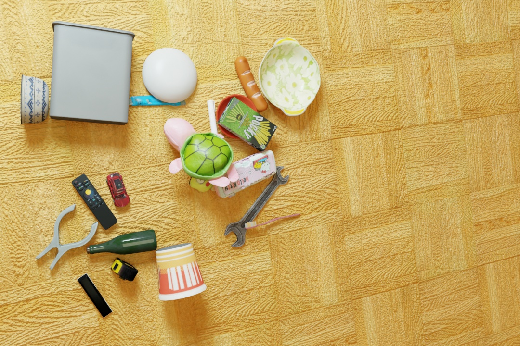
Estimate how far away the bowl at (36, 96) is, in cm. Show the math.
Edges: (34, 77), (33, 123)
True span across the line of sight ≈ 10.8 cm
Span in the image = √((34 - 33)² + (123 - 77)²) = 46 px
Focal length ≈ 440 px
Distance = focal length × true span / span in the image = 440 × 10.8 / 46 = 103.3 cm
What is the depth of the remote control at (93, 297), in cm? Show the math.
Edges: (81, 276), (108, 315)
True span across the line of sight ≈ 12.0 cm
Span in the image = √((108 - 81)² + (315 - 276)²) = 47 px
Distance = focal length × true span / span in the image = 440 × 12.0 / 47 = 112.3 cm
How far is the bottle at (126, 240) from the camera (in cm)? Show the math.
Edges: (87, 250), (156, 239)
True span across the line of sight ≈ 18.0 cm
Span in the image = √((156 - 87)² + (250 - 239)²) = 70 px
Distance = focal length × true span / span in the image = 440 × 18.0 / 70 = 113.1 cm
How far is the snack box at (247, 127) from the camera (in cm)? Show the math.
Edges: (220, 111), (267, 144)
True span across the line of sight ≈ 15.6 cm
Span in the image = √((267 - 220)² + (144 - 111)²) = 57 px
Distance = focal length × true span / span in the image = 440 × 15.6 / 57 = 120.4 cm
